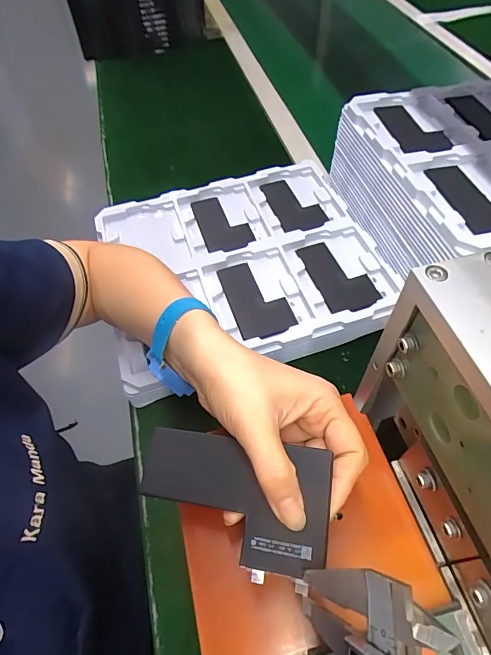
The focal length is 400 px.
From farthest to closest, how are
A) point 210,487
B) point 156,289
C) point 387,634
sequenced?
point 156,289 > point 210,487 > point 387,634

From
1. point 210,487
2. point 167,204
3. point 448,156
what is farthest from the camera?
point 167,204

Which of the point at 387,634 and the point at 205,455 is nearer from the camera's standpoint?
the point at 387,634

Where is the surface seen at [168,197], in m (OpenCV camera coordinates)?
(-0.106, -0.179, 0.549)

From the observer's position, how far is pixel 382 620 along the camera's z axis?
0.471 ft

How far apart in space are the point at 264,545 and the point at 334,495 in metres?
0.044

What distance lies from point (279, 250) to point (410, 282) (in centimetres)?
31.0

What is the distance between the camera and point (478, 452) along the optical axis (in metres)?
0.171

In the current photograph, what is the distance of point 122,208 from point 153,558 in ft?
1.379

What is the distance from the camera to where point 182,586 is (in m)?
0.320

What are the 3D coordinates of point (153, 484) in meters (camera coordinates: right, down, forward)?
(-0.053, 0.090, 0.229)

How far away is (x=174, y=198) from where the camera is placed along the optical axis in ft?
1.794

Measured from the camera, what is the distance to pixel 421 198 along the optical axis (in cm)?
40.2

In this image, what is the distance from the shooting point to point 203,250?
19.31 inches

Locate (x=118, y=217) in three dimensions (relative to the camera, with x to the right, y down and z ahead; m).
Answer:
(-0.172, -0.149, 0.540)

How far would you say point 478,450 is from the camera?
0.171 meters

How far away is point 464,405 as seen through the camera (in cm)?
17.2

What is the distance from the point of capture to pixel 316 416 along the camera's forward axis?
0.227 metres

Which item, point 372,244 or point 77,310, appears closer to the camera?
point 77,310

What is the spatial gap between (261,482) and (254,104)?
2.336 ft

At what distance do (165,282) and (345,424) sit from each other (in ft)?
0.628

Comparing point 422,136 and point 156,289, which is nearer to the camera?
point 156,289

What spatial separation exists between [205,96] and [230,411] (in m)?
0.788
